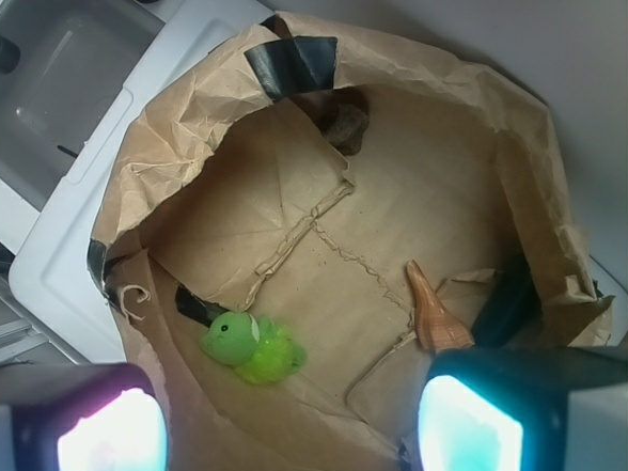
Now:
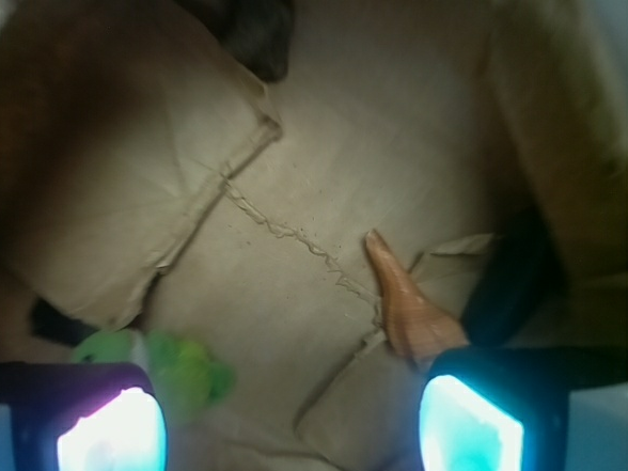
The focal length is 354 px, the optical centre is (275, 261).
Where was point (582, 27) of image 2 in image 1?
[546, 152]
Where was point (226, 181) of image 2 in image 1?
[314, 219]
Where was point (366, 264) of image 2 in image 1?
[406, 284]
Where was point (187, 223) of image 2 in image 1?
[286, 246]
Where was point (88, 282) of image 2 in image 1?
[215, 280]
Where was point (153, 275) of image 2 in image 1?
[262, 278]
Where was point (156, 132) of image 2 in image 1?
[270, 184]
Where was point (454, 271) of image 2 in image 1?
[468, 294]
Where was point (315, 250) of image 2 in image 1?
[370, 271]
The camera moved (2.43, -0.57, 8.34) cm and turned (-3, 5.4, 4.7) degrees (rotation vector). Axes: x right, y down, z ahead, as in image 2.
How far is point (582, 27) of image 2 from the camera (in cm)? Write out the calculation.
Same point in image 1: (546, 152)
Lens distortion: too large to triangulate
Depth by eye ≈ 8.4 cm
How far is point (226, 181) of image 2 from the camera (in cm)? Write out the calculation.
Same point in image 1: (314, 219)
Lens distortion: small
With the camera's turn undone = (314, 219) rotated by (3, -5.4, -4.7) degrees = (276, 199)
Disparity in x = 276 − 226 = 50 px
Pixels from centre = 276 − 275 = 1 px
Depth = (focal length × move right − pixels from centre × move ahead) / disparity = (354 × 2.43 − 1 × 8.34) / 50 = (860.22 − 8.34) / 50 = 851.88 / 50 = 17.0 cm
